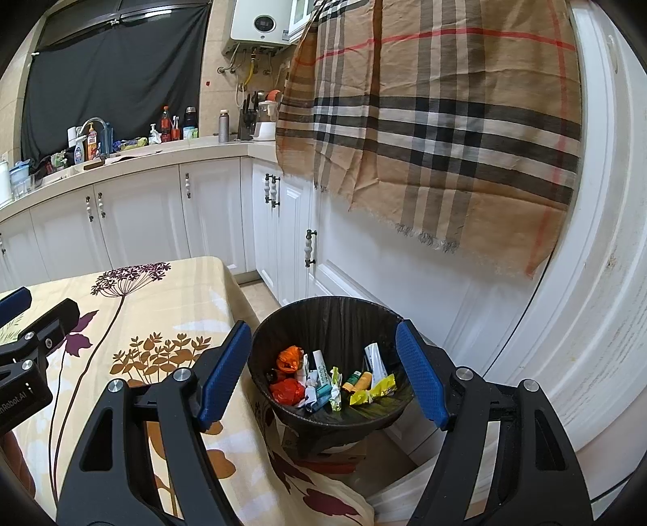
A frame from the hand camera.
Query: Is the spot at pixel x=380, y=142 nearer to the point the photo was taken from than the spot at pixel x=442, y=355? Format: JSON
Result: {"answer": false}
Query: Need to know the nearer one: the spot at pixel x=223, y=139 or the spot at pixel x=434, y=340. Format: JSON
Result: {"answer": "spot at pixel x=434, y=340"}
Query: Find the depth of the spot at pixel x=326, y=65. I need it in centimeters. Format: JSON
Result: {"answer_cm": 42.5}
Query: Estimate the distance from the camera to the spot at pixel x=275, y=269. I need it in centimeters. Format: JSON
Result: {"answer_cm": 111.5}
